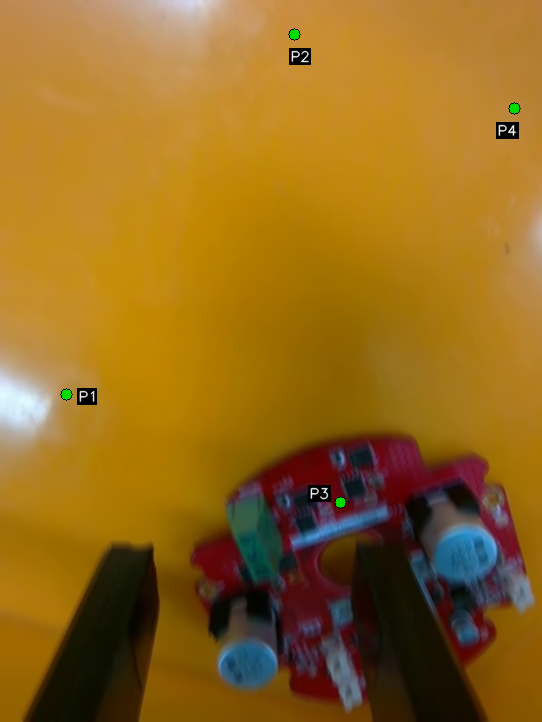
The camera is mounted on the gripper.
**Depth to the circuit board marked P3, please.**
12.0 cm.

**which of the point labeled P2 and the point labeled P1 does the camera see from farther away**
The point labeled P1.

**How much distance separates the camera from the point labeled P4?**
8.8 cm.

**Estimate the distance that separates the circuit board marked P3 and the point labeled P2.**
10.9 cm.

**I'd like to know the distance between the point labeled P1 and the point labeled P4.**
11.8 cm.

